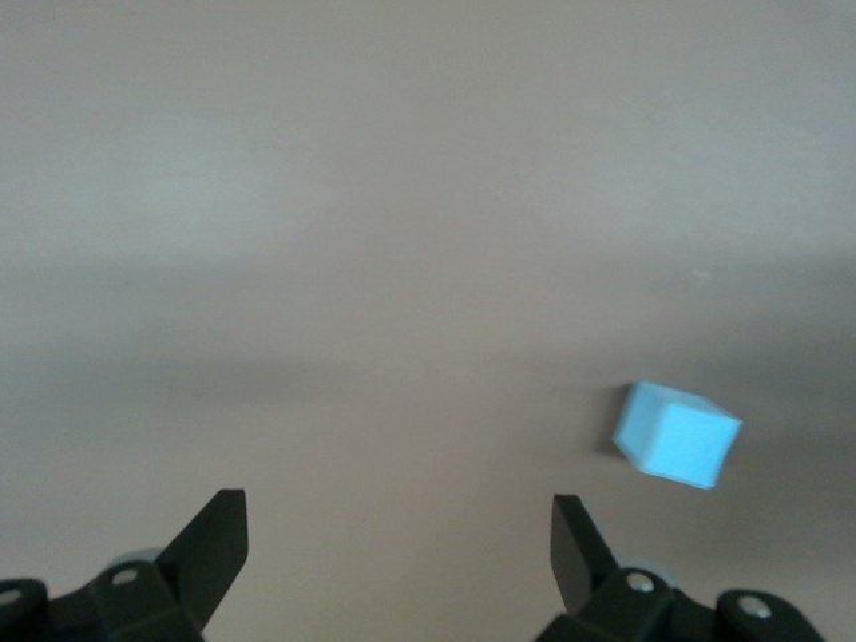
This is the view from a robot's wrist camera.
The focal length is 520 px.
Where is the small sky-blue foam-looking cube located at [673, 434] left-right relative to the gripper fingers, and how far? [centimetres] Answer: Right 19.2 centimetres
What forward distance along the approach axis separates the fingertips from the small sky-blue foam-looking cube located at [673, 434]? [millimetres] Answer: About 222 millimetres
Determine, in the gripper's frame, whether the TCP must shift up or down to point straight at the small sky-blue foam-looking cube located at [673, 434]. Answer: Down
